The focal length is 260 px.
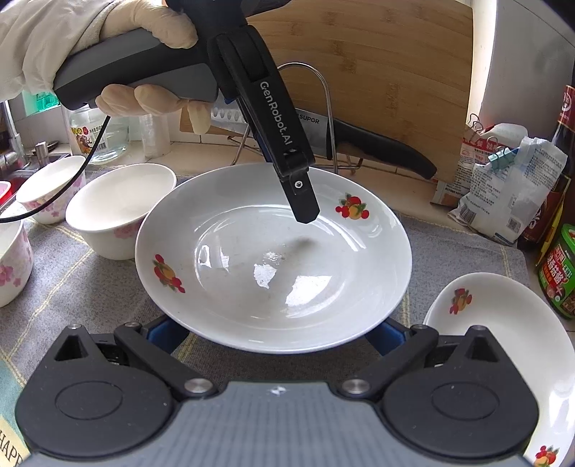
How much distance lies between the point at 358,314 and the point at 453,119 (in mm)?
265

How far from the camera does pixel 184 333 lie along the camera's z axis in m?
0.115

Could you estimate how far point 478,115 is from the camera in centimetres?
27.6

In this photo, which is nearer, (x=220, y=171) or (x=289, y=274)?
(x=289, y=274)

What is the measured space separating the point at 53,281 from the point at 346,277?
0.861 feet

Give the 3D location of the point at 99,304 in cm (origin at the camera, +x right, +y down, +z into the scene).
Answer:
(-14.8, 4.8, 18.0)

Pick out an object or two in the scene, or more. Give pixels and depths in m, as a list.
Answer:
- plate [251, 269]: 0.166 m

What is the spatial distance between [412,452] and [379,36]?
0.345 metres

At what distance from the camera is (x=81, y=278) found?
7.73 inches

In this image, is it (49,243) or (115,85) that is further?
(49,243)

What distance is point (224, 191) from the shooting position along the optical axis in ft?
0.641

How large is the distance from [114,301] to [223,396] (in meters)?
0.180

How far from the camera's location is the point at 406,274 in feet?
0.412

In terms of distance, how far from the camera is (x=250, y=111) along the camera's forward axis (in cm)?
12.3

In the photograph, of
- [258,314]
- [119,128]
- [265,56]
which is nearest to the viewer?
[265,56]

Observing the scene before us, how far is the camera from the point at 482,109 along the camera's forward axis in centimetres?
26.7

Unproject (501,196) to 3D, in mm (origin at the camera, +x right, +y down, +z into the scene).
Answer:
(271, -61, 238)

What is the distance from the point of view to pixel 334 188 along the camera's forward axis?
201 millimetres
